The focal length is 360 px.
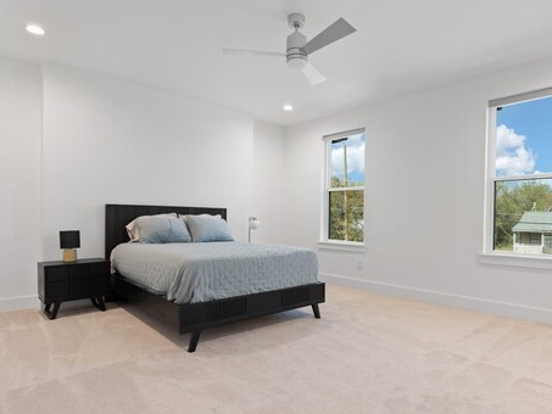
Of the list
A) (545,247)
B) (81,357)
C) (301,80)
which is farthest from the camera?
(301,80)

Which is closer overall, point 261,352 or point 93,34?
point 261,352

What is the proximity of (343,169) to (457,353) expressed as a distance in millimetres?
3460

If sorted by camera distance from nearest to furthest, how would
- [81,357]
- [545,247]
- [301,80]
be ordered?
[81,357], [545,247], [301,80]

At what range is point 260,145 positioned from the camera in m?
6.09

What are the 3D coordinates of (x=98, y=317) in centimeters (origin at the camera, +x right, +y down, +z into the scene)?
(-175, 110, 367)

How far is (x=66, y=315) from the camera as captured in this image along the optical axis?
12.3 feet

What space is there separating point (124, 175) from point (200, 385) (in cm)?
310

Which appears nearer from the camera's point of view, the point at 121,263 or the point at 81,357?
the point at 81,357

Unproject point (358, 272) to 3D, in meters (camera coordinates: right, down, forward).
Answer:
(1.20, 0.94, 4.98)

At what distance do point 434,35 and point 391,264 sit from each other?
2728 mm

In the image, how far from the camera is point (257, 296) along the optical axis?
10.1 ft

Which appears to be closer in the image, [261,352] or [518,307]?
[261,352]

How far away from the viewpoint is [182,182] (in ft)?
16.2

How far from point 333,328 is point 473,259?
184cm

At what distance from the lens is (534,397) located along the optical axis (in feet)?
6.08

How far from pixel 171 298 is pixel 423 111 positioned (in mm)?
3570

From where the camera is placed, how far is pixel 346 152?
5481 mm

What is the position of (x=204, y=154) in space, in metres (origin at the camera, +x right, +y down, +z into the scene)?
(-0.98, -0.73, 5.15)

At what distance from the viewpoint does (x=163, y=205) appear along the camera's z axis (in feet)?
15.7

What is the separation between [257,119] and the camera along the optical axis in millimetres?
5988

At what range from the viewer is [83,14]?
301 centimetres

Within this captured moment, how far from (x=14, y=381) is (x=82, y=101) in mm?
3036
